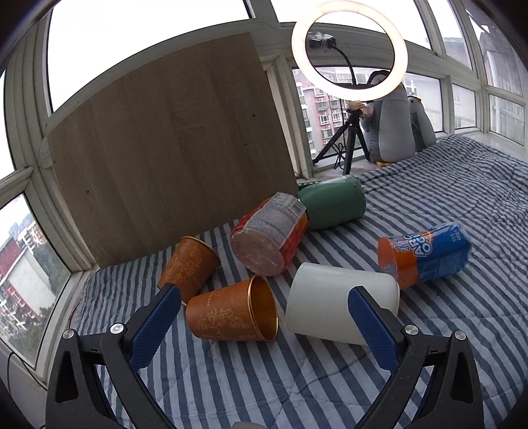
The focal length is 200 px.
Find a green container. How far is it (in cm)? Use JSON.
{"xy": [333, 205], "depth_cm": 30.2}
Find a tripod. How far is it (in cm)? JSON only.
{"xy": [351, 139], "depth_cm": 43.1}
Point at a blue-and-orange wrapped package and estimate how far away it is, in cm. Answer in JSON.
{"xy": [429, 252], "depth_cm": 16.5}
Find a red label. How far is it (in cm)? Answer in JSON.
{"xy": [271, 234], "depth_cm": 23.5}
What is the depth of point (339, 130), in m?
0.455
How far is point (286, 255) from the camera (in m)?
0.244
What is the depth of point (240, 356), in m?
0.191
